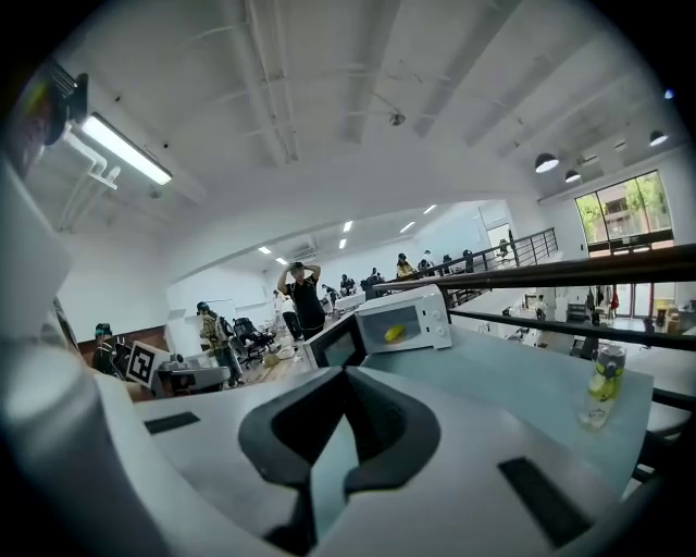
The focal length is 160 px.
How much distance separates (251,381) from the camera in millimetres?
2297

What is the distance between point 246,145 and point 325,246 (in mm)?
3853

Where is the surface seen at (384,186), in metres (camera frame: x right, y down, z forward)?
(0.598, -1.599, 2.482)

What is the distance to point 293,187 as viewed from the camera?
2242mm

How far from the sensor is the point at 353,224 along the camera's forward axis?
16.115 feet

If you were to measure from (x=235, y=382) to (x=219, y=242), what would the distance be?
2.299 metres

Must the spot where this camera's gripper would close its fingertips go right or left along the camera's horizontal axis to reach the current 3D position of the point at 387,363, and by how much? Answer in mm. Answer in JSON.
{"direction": "right", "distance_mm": 182}

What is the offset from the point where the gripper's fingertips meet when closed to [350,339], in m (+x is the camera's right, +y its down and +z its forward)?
(0.017, 0.216, 0.637)

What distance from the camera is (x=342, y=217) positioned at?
7.748 feet

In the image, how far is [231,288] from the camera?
3977mm

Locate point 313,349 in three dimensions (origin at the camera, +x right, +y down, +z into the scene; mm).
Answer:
(-117, 227, 524)

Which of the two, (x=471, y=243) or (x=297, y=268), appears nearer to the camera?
(x=297, y=268)

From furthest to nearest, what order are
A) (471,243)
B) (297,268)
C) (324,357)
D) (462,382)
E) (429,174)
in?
(471,243) → (429,174) → (297,268) → (324,357) → (462,382)

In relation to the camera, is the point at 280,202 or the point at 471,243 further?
the point at 471,243

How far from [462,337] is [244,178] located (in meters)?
3.265

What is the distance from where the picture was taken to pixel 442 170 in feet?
8.857

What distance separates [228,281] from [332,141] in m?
4.206

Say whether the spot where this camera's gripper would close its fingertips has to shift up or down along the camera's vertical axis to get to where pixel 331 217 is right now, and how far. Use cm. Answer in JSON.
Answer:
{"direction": "up", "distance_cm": 102.4}

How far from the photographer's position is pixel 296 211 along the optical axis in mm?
2256

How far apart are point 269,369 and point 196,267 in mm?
2197

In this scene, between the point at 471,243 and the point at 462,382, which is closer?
the point at 462,382

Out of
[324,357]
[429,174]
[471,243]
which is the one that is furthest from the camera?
[471,243]

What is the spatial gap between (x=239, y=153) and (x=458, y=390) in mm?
3180

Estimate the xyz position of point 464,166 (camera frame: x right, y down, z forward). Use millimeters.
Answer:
(2624, -2605, 2795)

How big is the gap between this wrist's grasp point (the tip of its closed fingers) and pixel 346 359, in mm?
653

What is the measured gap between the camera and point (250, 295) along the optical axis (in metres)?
4.849

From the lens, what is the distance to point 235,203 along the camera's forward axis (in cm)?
211.7
